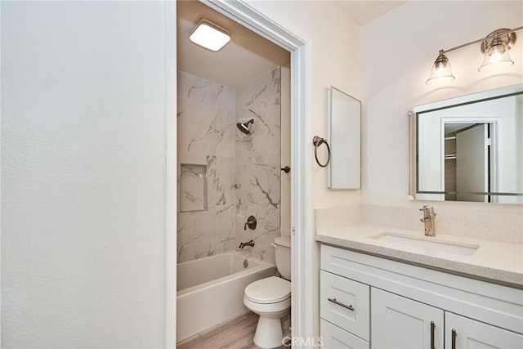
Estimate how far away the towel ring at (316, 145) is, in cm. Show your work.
Opposite edges: (319, 136), (323, 167)
Actual size ≈ 20.2 cm
Size in pixels = √((323 − 319)² + (167 − 136)²) = 31 px
Focal length ≈ 240 px
Distance = focal length × actual size ÷ size in pixels = 240 × 20.2 ÷ 31 = 156.4 cm
